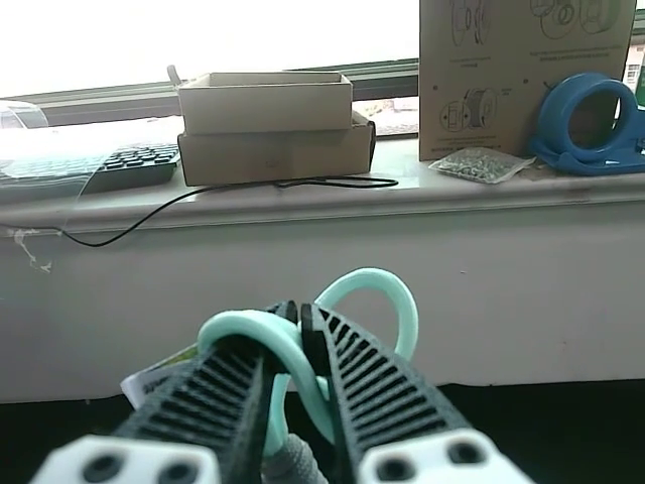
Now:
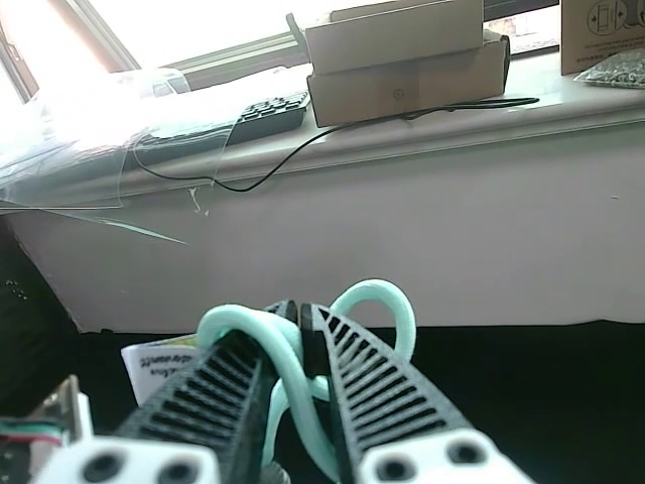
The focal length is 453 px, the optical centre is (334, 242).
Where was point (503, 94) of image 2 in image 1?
[368, 172]
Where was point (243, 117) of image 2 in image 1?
[105, 165]
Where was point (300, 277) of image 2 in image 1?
[159, 340]
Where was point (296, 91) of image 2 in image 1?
[169, 143]
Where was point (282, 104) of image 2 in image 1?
[152, 156]
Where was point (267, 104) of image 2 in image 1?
[135, 154]
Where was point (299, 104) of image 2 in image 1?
[170, 159]
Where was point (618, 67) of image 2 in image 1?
[463, 161]
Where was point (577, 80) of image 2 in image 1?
[432, 168]
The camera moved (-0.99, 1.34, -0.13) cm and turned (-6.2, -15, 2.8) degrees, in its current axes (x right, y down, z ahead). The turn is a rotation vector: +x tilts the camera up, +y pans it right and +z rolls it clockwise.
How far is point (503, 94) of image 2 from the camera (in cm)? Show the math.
Same point in image 1: (368, 172)
Lens distortion: small
With the camera's turn undone = (368, 172) rotated by (6.2, 15, -2.8) degrees = (490, 110)
Shift in y = 110 - 94 = 16 px
Pixels from centre = 110 - 242 = -132 px
Depth = (focal length × move down - pixels from centre × move ahead) / shift = (453 × 1.34 - (-132) × (-0.13)) / 16 = (607.02 - 17.16) / 16 = 589.86 / 16 = 36.9 cm
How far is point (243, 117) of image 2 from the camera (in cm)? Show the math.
Same point in image 1: (105, 165)
Lens distortion: small
With the camera's turn undone = (105, 165) rotated by (6.2, 15, -2.8) degrees = (232, 130)
Shift in y = 130 - 117 = 13 px
Pixels from centre = 130 - 242 = -112 px
Depth = (focal length × move down - pixels from centre × move ahead) / shift = (453 × 1.34 - (-112) × (-0.13)) / 13 = (607.02 - 14.56) / 13 = 592.46 / 13 = 45.6 cm
